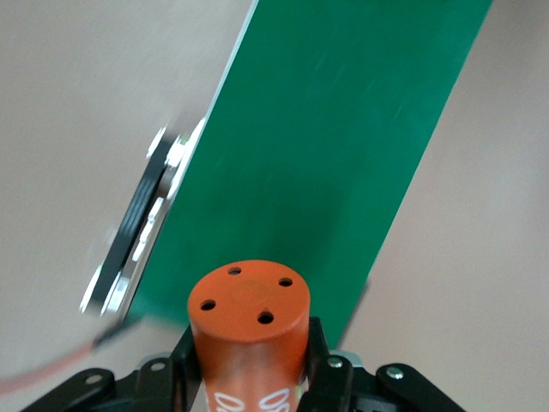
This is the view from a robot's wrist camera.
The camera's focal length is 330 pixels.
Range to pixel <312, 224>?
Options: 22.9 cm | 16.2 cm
22.9 cm

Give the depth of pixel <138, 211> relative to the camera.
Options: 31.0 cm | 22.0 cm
22.0 cm

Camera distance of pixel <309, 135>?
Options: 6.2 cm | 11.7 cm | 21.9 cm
21.9 cm

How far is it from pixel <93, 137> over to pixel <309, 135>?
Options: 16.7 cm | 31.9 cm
16.7 cm

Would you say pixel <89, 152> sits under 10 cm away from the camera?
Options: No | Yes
No

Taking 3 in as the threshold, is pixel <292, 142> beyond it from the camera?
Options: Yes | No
Yes

